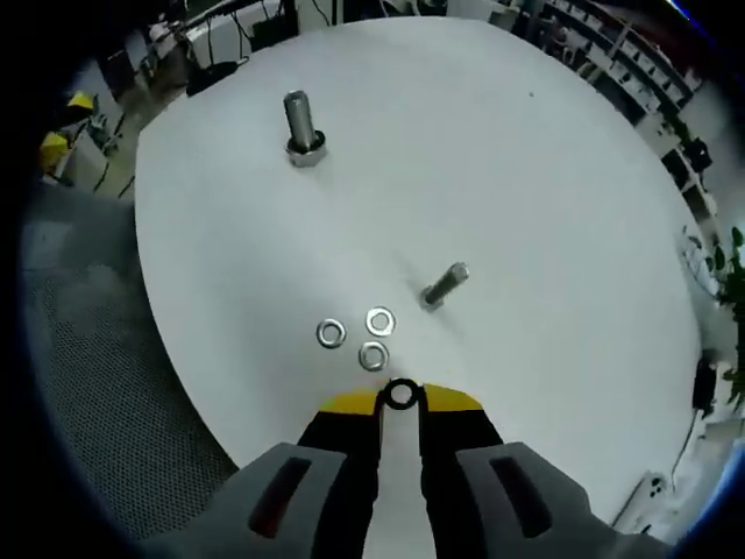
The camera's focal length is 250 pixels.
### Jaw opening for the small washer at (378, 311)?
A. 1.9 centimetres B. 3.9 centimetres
A

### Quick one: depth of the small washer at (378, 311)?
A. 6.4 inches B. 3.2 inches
A

